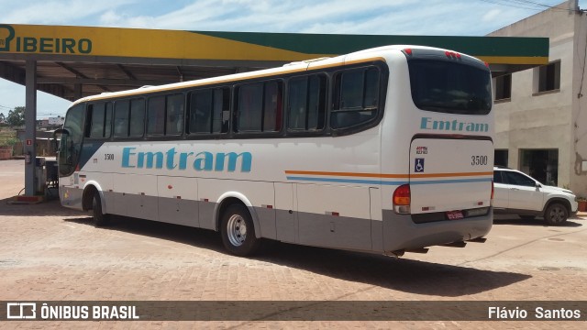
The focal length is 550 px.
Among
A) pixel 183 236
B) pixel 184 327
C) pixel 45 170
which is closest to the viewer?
pixel 184 327

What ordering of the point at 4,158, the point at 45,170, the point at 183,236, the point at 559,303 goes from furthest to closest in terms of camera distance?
1. the point at 4,158
2. the point at 45,170
3. the point at 183,236
4. the point at 559,303

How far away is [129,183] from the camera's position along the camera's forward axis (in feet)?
41.3

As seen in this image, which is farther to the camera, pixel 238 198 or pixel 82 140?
pixel 82 140

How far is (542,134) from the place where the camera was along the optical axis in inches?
901

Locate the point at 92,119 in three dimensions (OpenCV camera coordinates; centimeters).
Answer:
(-516, -116, 1403)

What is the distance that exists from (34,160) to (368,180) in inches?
573

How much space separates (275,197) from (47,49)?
1106cm

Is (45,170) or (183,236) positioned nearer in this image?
(183,236)

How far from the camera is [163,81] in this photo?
22438mm

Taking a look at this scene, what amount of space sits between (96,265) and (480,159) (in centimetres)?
634

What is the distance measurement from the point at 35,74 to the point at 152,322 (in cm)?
1466

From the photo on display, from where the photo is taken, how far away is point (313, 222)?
8.41 metres

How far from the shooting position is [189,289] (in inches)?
289

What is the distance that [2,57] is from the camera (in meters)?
17.0

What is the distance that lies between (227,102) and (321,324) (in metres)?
5.32

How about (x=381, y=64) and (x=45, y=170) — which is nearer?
(x=381, y=64)

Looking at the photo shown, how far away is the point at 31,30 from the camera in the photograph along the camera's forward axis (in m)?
16.5

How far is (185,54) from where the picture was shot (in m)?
16.7

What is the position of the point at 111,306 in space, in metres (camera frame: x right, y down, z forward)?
(-2.14, 1.67, 6.45)

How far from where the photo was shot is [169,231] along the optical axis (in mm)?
13523

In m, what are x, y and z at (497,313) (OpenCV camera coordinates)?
(2.38, 1.74, 6.38)

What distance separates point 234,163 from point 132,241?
349cm
